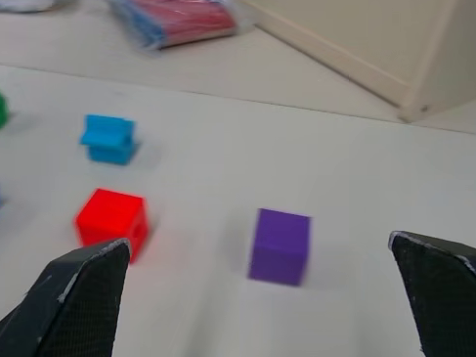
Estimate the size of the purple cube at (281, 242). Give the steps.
True size ≈ 3.6 cm
Opposite edges: (275, 282), (286, 213)
Size in pixels = √((286 - 275)² + (282 - 213)²) = 70 px
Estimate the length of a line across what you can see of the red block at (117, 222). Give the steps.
True size ≈ 3.7 cm
Opposite edges: (81, 210), (147, 233)
Size in pixels = √((147 - 81)² + (233 - 210)²) = 70 px
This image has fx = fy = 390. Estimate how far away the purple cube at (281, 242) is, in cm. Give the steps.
Depth = focal length · true size / size in pixels = 390 · 3.6 / 70 = 20.1 cm
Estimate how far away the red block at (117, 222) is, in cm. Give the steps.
Depth = focal length · true size / size in pixels = 390 · 3.7 / 70 = 20.6 cm
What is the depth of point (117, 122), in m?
0.264
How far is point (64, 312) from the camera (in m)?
0.064
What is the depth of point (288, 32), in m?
0.441
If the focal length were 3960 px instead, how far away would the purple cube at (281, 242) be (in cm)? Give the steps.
Depth = focal length · true size / size in pixels = 3960 · 3.6 / 70 = 203.7 cm
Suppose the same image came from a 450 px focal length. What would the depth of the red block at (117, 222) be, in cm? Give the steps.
Depth = focal length · true size / size in pixels = 450 · 3.7 / 70 = 23.8 cm
